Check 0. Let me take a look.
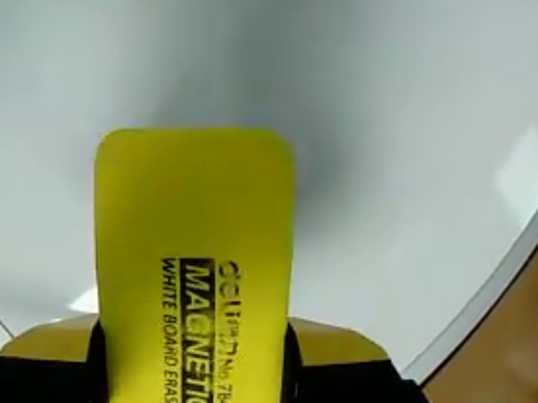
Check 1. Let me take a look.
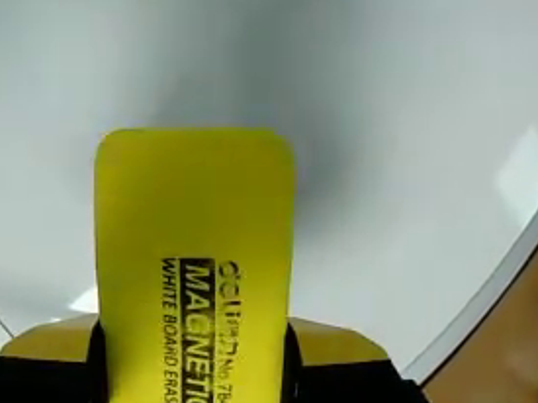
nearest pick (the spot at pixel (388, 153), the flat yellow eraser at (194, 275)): the flat yellow eraser at (194, 275)
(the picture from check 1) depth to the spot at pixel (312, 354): 3.4 in
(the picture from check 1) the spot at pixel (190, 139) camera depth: 3.6 in
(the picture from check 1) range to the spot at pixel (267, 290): 3.7 in
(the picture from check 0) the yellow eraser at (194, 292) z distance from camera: 3.6 in
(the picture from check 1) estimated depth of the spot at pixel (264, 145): 3.7 in
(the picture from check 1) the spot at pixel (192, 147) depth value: 3.6 in
